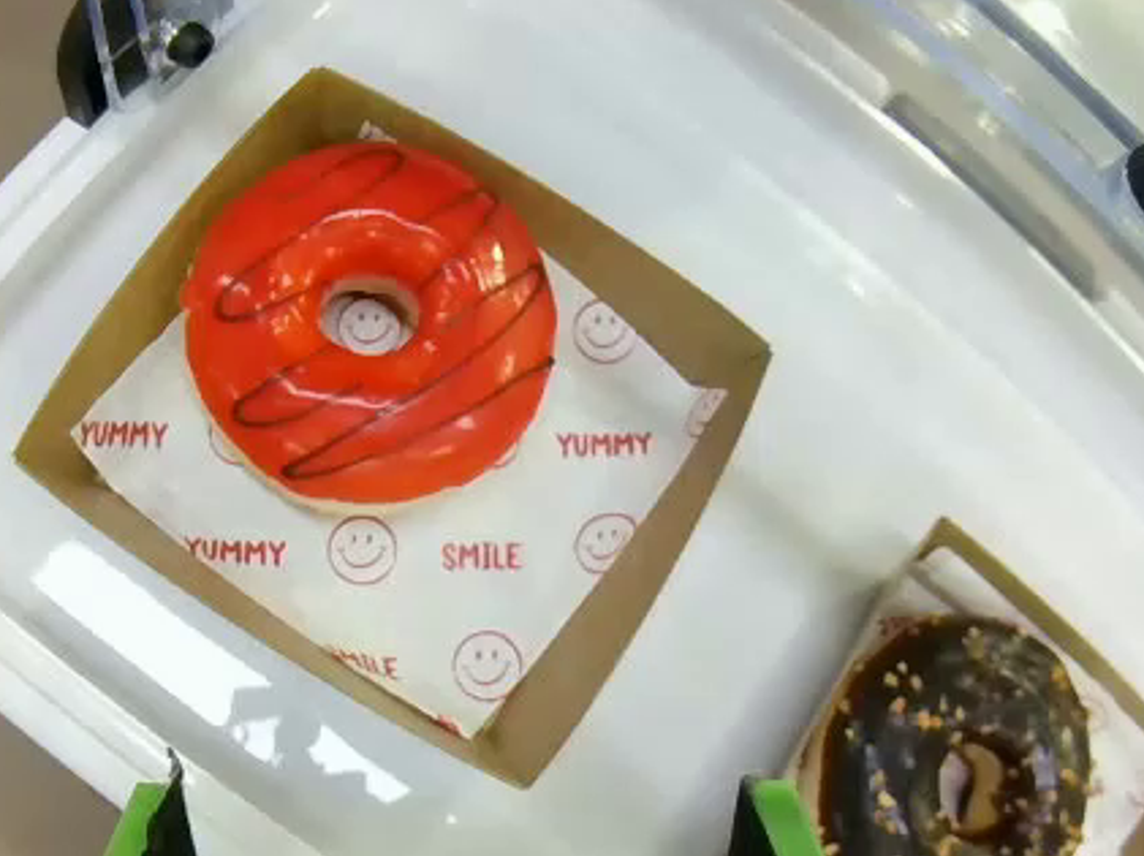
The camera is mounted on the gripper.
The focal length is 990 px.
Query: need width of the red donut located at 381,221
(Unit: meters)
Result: Probably around 0.086 meters.
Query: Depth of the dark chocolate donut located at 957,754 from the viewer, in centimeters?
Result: It's about 23.6 centimeters away.
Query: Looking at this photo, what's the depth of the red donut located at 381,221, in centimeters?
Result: Roughly 22.5 centimeters.
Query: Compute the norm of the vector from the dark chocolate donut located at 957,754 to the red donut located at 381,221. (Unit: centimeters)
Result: Around 20.3 centimeters, point to point.
